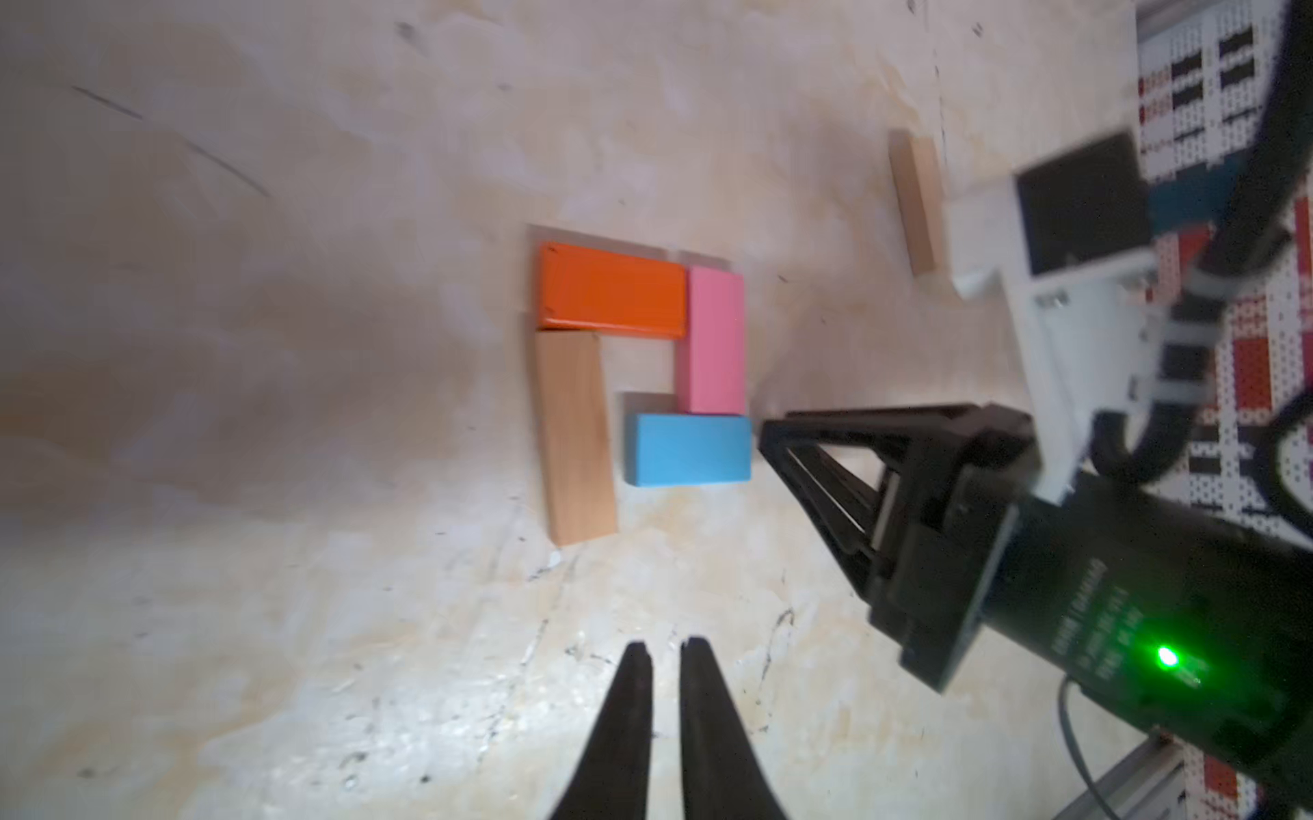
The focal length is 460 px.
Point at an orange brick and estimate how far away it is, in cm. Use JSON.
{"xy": [604, 292], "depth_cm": 17.9}
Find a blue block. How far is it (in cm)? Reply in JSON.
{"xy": [681, 451], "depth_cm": 19.4}
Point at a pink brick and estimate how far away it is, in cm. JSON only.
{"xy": [708, 363], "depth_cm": 20.2}
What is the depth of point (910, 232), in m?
0.289
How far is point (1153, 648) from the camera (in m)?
0.112
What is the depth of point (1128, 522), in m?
0.127
